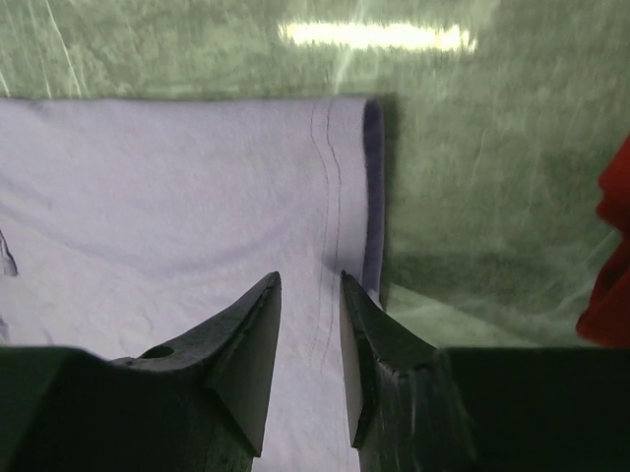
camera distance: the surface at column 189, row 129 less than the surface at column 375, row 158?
No.
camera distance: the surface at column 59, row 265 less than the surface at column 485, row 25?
No.
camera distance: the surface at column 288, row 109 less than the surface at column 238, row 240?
Yes.
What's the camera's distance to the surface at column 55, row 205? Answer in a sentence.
The surface at column 55, row 205 is at a depth of 0.296 meters.
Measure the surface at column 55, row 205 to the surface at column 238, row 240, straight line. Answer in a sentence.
The direct distance between the surface at column 55, row 205 and the surface at column 238, row 240 works out to 0.196 meters.
